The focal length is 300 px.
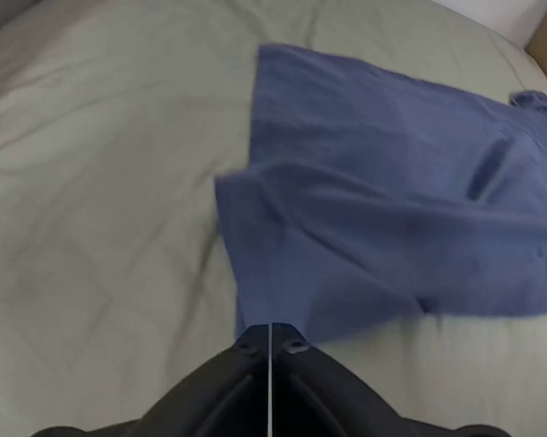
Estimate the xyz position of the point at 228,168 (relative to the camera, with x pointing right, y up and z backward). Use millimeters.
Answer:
(-35, 39, -234)

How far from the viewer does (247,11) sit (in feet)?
1.328

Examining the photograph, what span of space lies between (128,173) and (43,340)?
13.6cm

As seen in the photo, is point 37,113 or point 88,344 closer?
point 88,344

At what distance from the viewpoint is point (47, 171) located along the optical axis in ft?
0.667

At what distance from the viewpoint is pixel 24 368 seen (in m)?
0.129

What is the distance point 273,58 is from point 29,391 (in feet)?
1.275

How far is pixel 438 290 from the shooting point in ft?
0.683

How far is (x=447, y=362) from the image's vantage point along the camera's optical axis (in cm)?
18.6

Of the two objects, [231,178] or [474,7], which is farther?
[474,7]

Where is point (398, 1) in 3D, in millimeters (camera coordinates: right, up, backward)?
(330, 561, -618)

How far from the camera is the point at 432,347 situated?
19.1cm

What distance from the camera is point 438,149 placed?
0.967 feet

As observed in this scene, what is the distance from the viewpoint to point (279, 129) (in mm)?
266

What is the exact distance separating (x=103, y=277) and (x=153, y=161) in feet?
0.328

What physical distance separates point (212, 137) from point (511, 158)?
366 mm

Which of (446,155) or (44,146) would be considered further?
(446,155)

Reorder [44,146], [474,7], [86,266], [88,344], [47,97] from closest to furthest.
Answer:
1. [88,344]
2. [86,266]
3. [44,146]
4. [47,97]
5. [474,7]

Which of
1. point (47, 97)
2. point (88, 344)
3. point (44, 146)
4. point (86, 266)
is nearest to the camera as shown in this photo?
point (88, 344)

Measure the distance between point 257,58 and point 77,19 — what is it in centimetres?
32.4

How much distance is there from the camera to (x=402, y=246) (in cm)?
22.1

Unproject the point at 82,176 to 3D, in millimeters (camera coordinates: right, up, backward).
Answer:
(-150, 32, -208)

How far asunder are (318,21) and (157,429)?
0.531 meters
